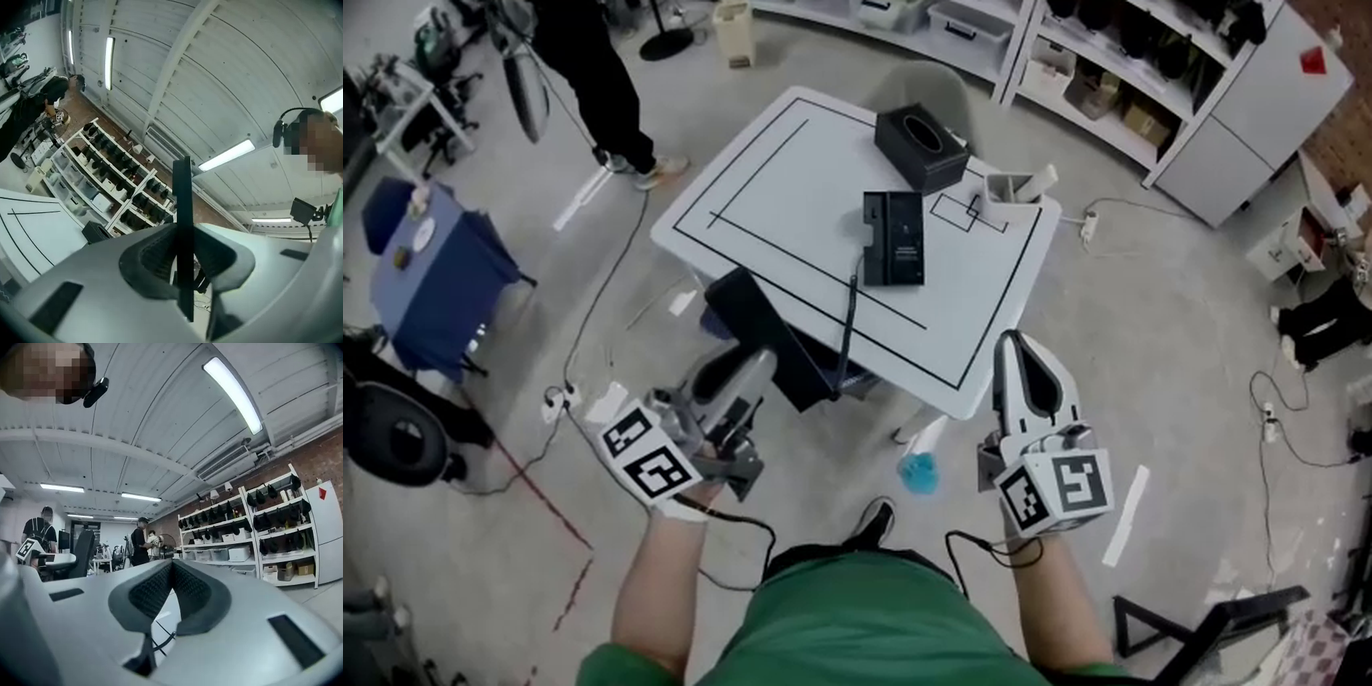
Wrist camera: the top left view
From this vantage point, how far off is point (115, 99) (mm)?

2870mm

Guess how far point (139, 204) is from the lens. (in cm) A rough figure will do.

214cm

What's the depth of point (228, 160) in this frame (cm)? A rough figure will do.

165cm

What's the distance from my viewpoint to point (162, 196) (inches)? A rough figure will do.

92in

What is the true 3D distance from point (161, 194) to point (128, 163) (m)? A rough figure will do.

1.03m

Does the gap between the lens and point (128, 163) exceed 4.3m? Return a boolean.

false

